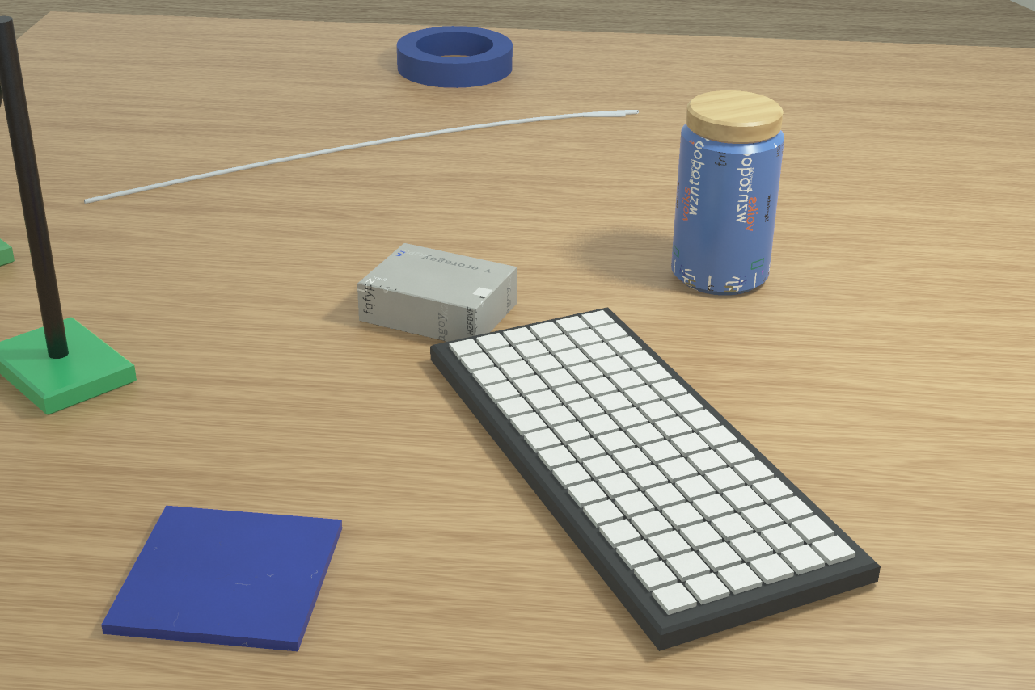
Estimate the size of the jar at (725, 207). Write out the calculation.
Real size ≈ 14.1 cm
Endpoints: (718, 294), (736, 90)
Size in pixels = √((736 - 718)² + (294 - 90)²) = 205 px
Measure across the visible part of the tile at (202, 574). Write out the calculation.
Real size ≈ 10.0 cm
Endpoints: (132, 568), (321, 585)
Size in pixels = √((321 - 132)² + (585 - 568)²) = 190 px
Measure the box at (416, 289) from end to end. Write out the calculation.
Real size ≈ 10.2 cm
Endpoints: (362, 278), (509, 310)
Size in pixels = √((509 - 362)² + (310 - 278)²) = 150 px
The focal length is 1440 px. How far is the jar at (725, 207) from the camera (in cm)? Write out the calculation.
Distance = focal length × real size / size in pixels = 1440 × 14.1 / 205 = 99.0 cm
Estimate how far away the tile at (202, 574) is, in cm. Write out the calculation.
Distance = focal length × real size / size in pixels = 1440 × 10.0 / 190 = 75.8 cm
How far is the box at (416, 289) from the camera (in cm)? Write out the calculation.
Distance = focal length × real size / size in pixels = 1440 × 10.2 / 150 = 97.9 cm
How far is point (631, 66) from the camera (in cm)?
143.5
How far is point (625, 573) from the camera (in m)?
0.734
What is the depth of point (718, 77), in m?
1.412
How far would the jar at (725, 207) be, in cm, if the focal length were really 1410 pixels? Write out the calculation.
Distance = focal length × real size / size in pixels = 1410 × 14.1 / 205 = 97.0 cm
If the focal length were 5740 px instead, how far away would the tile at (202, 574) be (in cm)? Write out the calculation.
Distance = focal length × real size / size in pixels = 5740 × 10.0 / 190 = 302.1 cm
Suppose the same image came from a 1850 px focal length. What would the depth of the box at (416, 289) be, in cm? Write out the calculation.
Distance = focal length × real size / size in pixels = 1850 × 10.2 / 150 = 125.8 cm
